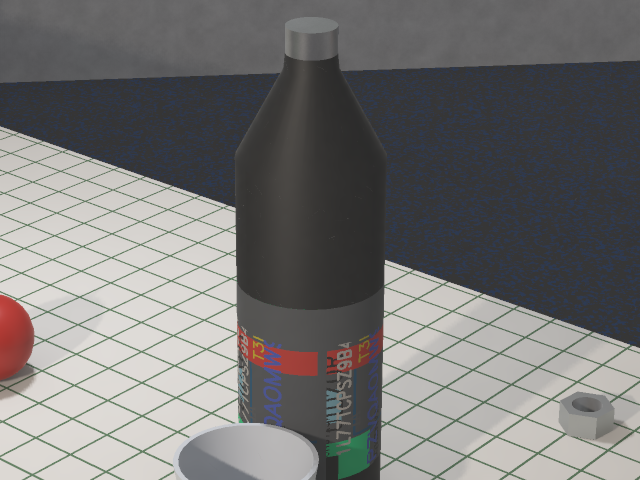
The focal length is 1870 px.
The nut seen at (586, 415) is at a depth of 1.2 m.
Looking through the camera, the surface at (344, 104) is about 1.0 m away.
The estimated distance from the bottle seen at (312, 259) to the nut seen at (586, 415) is 0.3 m.
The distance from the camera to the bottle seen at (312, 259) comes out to 1.1 m.
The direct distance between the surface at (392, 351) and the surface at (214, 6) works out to 3.4 m.
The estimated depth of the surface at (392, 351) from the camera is 1.4 m.
